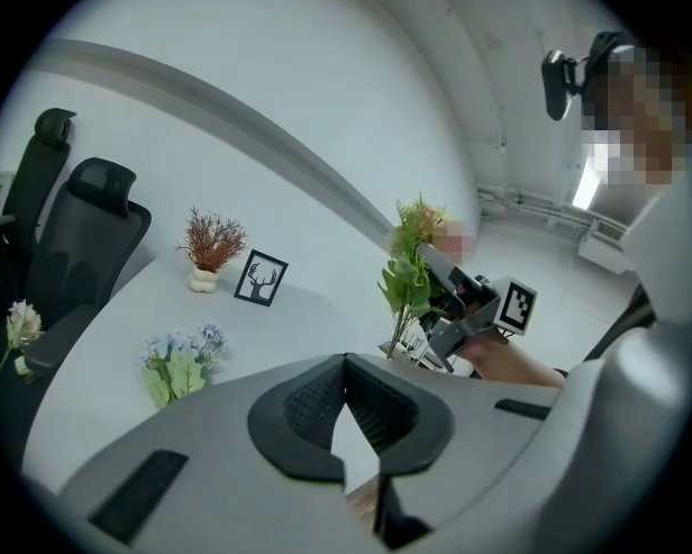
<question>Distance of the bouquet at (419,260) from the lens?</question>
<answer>Approximately 21.0 cm.</answer>
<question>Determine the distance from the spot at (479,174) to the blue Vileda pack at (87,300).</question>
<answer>Not in view.</answer>
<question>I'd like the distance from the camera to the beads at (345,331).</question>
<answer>No beads in this image.</answer>
